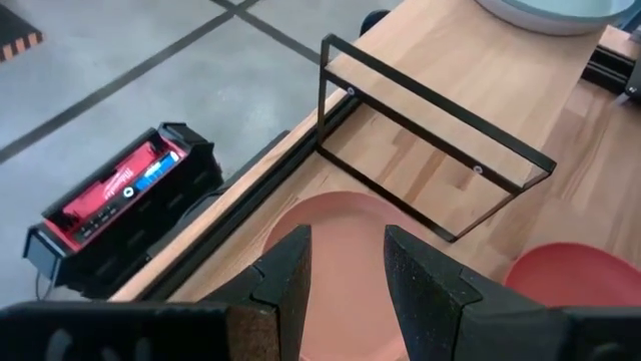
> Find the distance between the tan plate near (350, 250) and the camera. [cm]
37.0
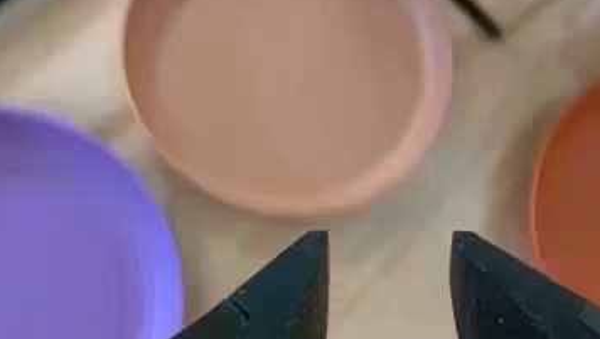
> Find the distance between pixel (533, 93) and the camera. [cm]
34.4
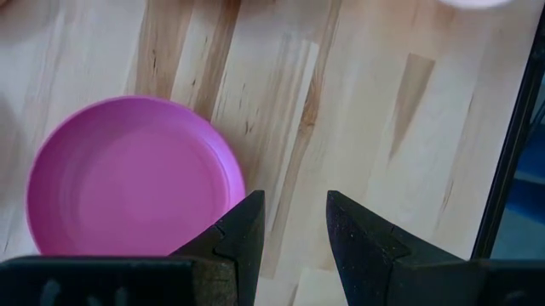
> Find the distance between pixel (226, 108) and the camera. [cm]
28.0
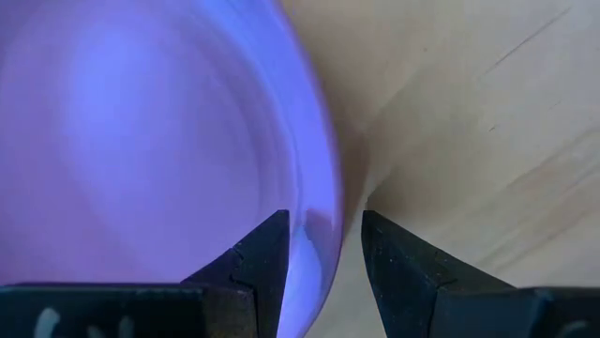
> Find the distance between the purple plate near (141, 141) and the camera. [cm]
12.3
